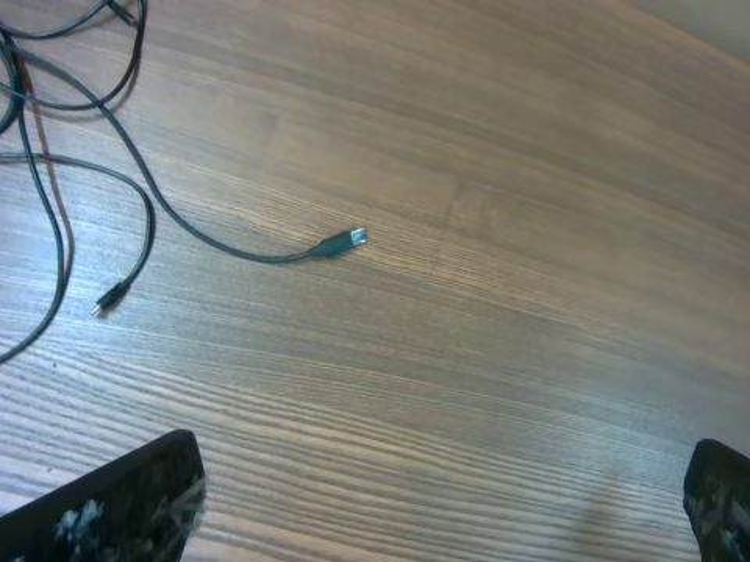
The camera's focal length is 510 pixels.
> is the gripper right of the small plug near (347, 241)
Yes
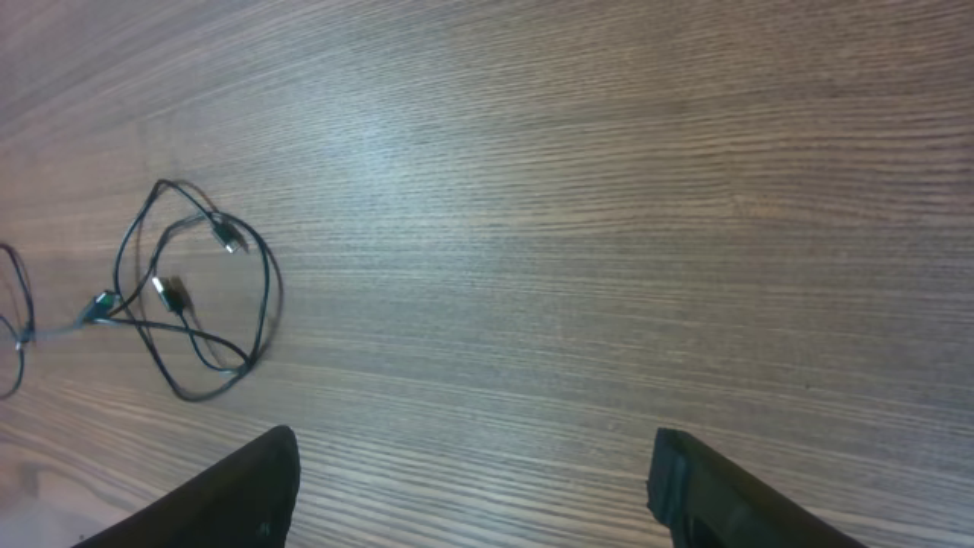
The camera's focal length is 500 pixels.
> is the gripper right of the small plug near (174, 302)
Yes
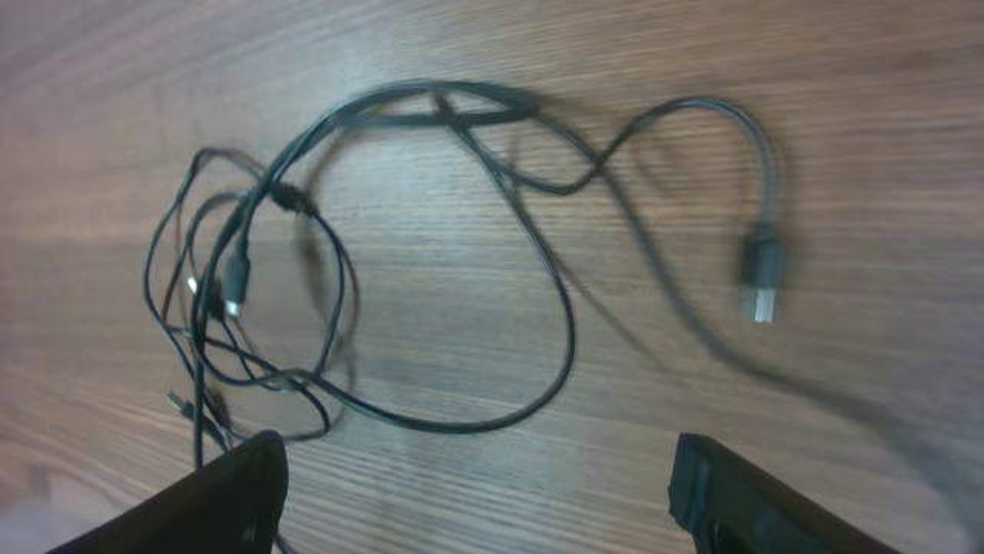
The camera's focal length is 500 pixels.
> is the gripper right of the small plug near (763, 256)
No
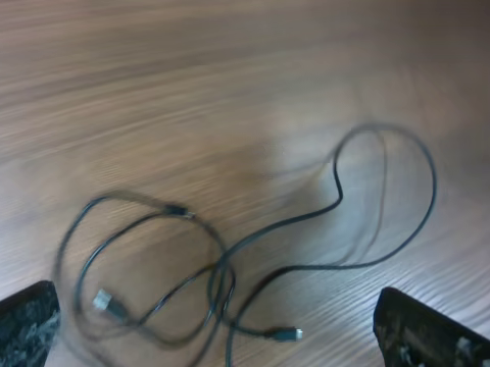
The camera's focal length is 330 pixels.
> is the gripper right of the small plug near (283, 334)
No
